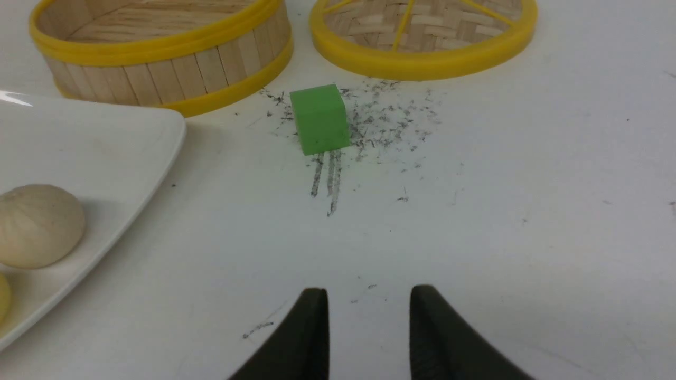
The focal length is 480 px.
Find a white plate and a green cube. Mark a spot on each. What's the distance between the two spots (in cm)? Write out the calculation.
White plate: at (95, 148), depth ~ 36.8 cm
Green cube: at (318, 104), depth ~ 33.6 cm
Offset in the image plane ~ 17.4 cm
Depth offset = 36.8 - 33.6 = 3.2 cm
Straight-line distance = sqrt(offset in the image plane**2 + depth offset**2) = sqrt(17.4**2 + 3.2**2) = 17.7 cm
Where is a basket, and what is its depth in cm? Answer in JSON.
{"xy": [181, 56], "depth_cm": 36.6}
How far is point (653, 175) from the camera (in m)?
0.305
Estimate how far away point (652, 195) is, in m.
0.293
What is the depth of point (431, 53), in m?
0.406
